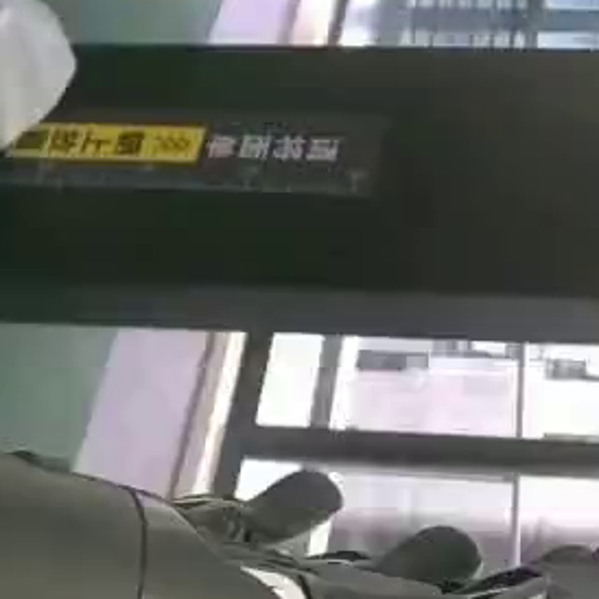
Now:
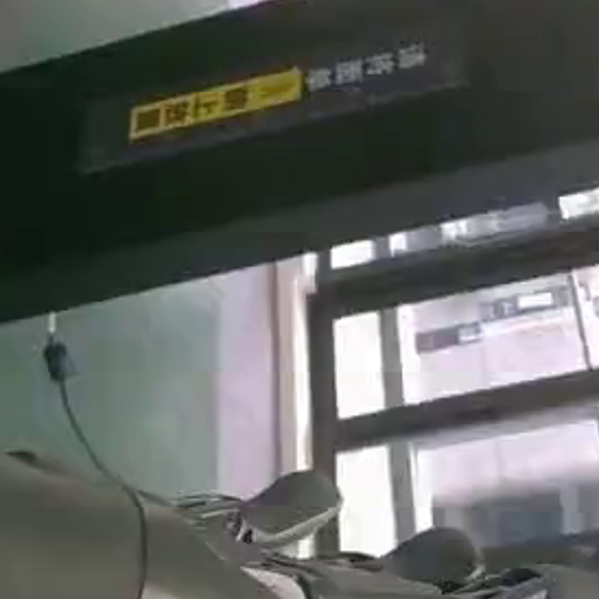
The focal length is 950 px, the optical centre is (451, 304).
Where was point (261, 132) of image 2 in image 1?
[138, 187]
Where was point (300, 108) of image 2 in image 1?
[191, 172]
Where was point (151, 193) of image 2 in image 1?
[10, 223]
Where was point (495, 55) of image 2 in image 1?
[409, 173]
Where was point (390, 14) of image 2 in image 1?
[319, 97]
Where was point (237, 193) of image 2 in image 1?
[97, 249]
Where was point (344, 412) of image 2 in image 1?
[263, 419]
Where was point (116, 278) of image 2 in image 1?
out of view
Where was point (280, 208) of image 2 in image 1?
[136, 279]
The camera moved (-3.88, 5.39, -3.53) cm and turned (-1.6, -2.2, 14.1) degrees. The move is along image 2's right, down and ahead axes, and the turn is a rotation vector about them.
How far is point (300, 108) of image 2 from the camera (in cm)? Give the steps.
Match in image 1: (191, 172)
Lens distortion: small
With the camera's turn undone = (191, 172) rotated by (1.6, 2.2, -14.1) degrees = (201, 209)
Shift in y = 209 - 108 = 101 px
Pixels from centre = 209 - 304 = -95 px
Depth = (focal length * move down - pixels from centre * move ahead) / shift = (950 * 5.39 - (-95) * (-3.53)) / 101 = (5120.5 - 335.35) / 101 = 4785.15 / 101 = 47.4 cm
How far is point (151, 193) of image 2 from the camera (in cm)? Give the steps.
Match in image 1: (10, 223)
Lens distortion: small
With the camera's turn undone = (10, 223) rotated by (1.6, 2.2, -14.1) degrees = (43, 302)
Shift in y = 302 - 193 = 109 px
Pixels from centre = 302 - 304 = -2 px
Depth = (focal length * move down - pixels from centre * move ahead) / shift = (950 * 5.39 - (-2) * (-3.53)) / 109 = (5120.5 - 7.06) / 109 = 5113.44 / 109 = 46.9 cm
